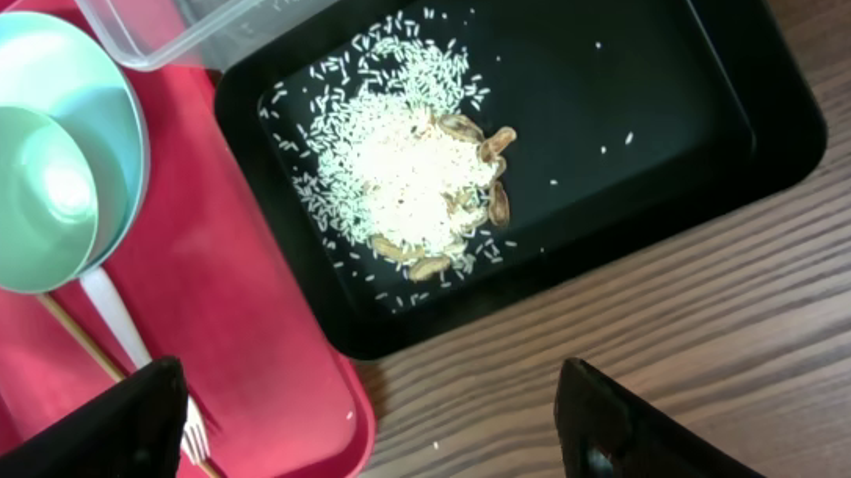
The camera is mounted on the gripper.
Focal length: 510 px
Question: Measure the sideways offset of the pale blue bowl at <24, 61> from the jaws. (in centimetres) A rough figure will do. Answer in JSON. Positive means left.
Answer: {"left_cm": 24}

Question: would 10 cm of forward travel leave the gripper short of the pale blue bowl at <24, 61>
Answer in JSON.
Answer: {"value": true}

